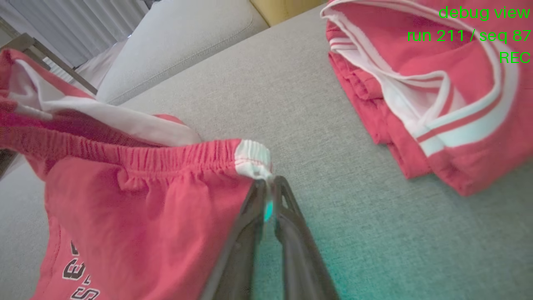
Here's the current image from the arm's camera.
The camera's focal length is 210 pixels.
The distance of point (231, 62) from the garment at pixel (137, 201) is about 23.9 cm.
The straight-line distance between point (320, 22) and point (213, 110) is 19.5 cm.
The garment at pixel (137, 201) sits 12.5 cm from the camera.
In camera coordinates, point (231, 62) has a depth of 29.1 cm.
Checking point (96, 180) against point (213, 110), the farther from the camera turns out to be point (213, 110).
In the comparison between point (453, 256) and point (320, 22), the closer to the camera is point (453, 256).
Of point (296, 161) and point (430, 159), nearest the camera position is point (430, 159).
